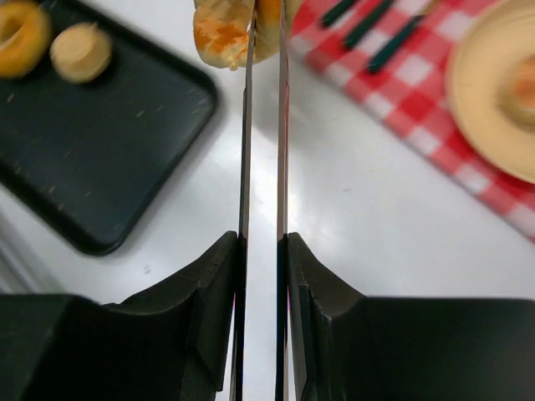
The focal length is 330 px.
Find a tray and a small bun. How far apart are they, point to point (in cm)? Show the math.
Tray: at (89, 150), depth ≈ 39.1 cm
Small bun: at (80, 50), depth ≈ 37.5 cm
Difference in the image plane ≈ 11.4 cm
Depth difference = 39.1 - 37.5 = 1.6 cm
Total distance = √(difference in the image plane² + depth difference²) = √(11.4² + 1.6²) = 11.5 cm
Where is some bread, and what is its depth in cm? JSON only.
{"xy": [221, 21], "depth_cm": 25.2}
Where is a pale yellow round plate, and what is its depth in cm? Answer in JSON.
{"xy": [500, 38], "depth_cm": 32.2}
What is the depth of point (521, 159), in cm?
30.0
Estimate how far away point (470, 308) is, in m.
0.034
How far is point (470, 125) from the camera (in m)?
0.304
